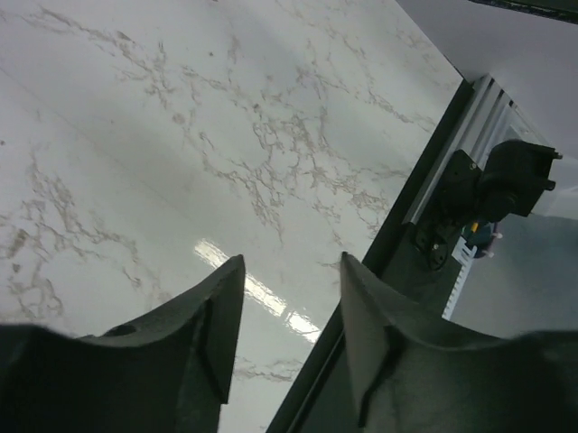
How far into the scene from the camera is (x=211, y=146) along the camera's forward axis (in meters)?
0.402

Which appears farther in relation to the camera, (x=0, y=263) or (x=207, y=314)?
(x=0, y=263)

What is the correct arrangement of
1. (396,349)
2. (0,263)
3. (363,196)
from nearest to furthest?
1. (396,349)
2. (0,263)
3. (363,196)

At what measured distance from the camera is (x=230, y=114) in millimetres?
420

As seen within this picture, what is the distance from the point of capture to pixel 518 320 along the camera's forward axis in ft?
1.871

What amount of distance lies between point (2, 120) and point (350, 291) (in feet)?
1.198

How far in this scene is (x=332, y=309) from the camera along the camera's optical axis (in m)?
0.429

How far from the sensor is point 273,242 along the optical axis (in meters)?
0.412

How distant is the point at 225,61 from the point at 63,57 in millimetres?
170

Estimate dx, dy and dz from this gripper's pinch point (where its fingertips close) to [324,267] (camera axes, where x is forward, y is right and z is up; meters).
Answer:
(0.286, 0.039, -0.042)

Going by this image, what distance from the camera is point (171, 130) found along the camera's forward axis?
1.264 feet

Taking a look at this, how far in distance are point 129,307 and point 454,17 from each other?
0.688m

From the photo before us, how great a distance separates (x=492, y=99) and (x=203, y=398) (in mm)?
744

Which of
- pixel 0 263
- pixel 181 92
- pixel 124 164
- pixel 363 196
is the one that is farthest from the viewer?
pixel 363 196

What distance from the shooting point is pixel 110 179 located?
13.77 inches

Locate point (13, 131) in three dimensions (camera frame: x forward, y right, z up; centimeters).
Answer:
(32.2, -25.8, 8.0)

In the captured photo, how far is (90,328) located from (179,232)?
11.9 cm

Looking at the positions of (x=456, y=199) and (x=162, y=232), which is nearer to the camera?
(x=162, y=232)

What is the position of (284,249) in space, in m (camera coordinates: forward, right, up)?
(0.417, -0.011, -0.037)

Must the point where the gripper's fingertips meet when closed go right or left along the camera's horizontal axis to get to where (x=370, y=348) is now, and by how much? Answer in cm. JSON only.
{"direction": "right", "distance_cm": 2.1}

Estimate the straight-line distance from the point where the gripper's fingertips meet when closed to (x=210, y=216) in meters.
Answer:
0.254

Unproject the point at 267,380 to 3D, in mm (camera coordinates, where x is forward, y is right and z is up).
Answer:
(378, -28, -174)

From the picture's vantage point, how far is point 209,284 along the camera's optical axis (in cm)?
10.9

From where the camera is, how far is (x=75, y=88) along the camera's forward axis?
351mm

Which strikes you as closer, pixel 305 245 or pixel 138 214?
pixel 138 214

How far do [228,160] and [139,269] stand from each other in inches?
6.00

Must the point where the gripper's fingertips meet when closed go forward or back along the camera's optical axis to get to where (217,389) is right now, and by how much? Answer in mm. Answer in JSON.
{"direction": "back", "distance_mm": 49}
